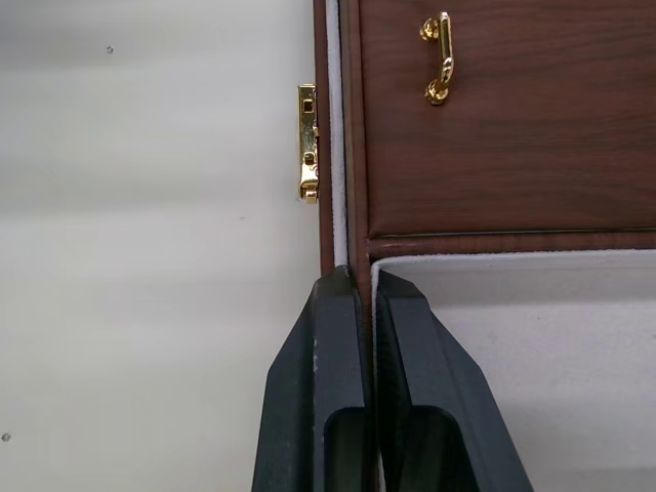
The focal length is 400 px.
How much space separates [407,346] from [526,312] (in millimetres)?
54

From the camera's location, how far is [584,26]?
9.7 centimetres

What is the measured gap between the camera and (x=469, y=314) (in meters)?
0.10

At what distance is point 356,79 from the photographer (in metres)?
0.09

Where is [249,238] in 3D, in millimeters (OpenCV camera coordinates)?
(-32, -2, 169)

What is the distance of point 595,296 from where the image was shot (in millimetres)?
103

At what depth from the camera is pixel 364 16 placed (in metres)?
0.10

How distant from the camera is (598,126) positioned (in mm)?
92

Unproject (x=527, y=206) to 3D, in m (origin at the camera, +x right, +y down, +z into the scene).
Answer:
(0.044, -0.008, 0.087)

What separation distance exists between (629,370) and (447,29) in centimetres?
9.9

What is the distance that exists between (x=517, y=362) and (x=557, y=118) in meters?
0.06

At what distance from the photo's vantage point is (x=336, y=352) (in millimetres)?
65

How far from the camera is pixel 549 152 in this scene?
0.297ft

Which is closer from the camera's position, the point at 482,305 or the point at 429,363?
the point at 429,363

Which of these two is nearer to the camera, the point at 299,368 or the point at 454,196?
the point at 299,368

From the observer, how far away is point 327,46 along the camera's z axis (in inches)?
4.31

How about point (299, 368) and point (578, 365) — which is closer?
point (299, 368)

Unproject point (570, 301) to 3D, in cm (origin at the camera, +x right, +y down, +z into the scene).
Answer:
(6.4, 1.5, 10.4)

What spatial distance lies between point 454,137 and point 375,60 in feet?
0.08

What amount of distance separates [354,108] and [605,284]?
3.12 inches

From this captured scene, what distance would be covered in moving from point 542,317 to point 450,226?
0.139ft
